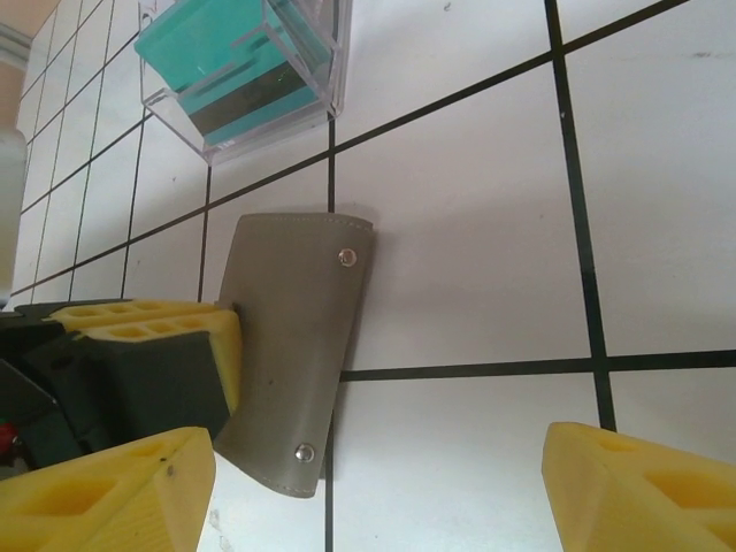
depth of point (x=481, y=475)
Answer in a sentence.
It's about 138 mm away.

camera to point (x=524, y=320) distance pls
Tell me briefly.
Estimated at 138 mm.

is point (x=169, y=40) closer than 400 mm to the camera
yes

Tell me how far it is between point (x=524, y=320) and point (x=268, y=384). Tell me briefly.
99 mm or so.

